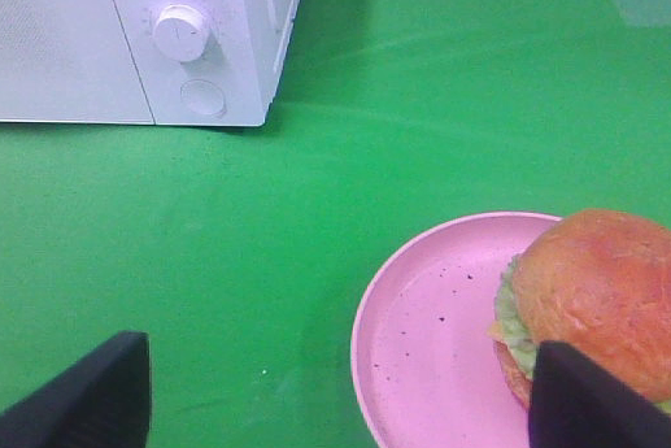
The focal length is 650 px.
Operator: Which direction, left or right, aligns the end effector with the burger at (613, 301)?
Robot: Right
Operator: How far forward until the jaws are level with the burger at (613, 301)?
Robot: 16.9 cm
